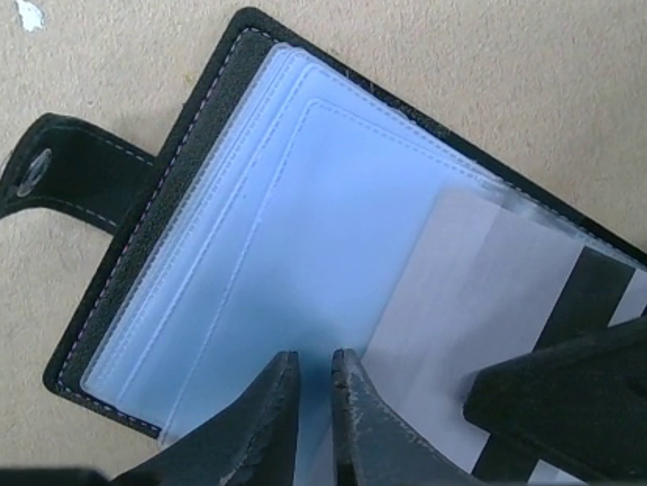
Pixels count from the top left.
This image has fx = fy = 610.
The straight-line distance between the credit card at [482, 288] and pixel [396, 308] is 2 cm.
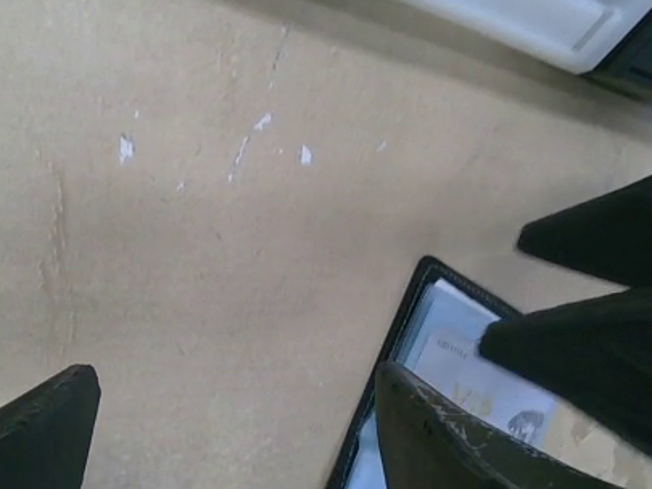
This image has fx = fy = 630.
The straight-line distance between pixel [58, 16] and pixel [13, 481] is 16 cm.
